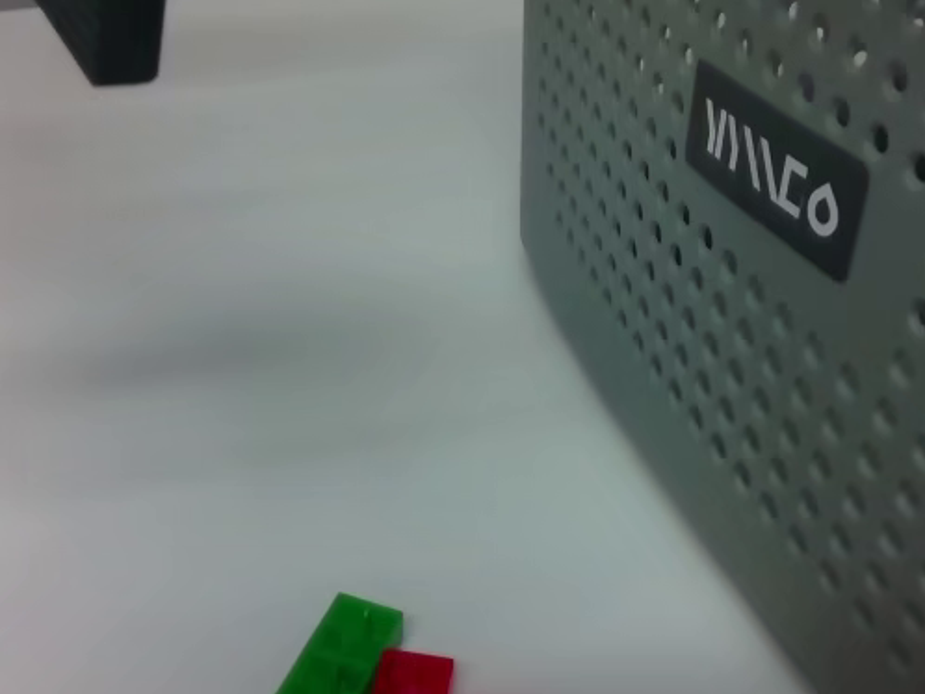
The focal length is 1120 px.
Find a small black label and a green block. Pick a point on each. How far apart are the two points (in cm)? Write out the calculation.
Small black label: at (788, 177), depth ≈ 20.4 cm
Green block: at (325, 687), depth ≈ 23.5 cm
Difference in the image plane ≈ 13.2 cm
Depth difference = 23.5 - 20.4 = 3.1 cm
Distance = sqrt(difference in the image plane^2 + depth difference^2) = sqrt(13.2^2 + 3.1^2) = 13.6 cm
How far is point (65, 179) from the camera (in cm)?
42.3
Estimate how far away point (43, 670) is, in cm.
25.2
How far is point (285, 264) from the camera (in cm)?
38.1
